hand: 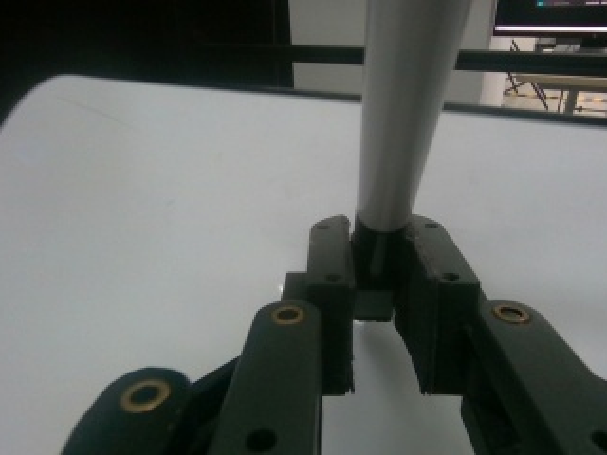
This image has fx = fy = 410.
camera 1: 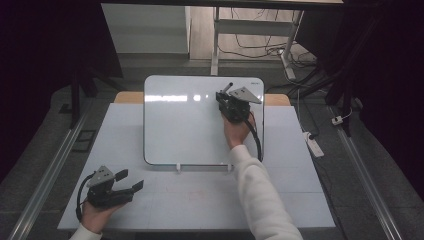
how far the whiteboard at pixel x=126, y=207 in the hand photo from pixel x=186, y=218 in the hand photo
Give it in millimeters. 35 millimetres
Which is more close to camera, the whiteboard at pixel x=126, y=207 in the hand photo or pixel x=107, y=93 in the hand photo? the whiteboard at pixel x=126, y=207 in the hand photo
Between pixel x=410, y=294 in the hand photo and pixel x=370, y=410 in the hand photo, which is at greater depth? pixel x=370, y=410 in the hand photo
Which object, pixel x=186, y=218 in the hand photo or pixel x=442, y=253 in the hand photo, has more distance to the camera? pixel x=186, y=218 in the hand photo
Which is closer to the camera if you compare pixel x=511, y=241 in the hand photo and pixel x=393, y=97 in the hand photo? pixel x=393, y=97 in the hand photo
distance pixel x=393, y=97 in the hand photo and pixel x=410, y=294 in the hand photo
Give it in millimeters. 42 millimetres
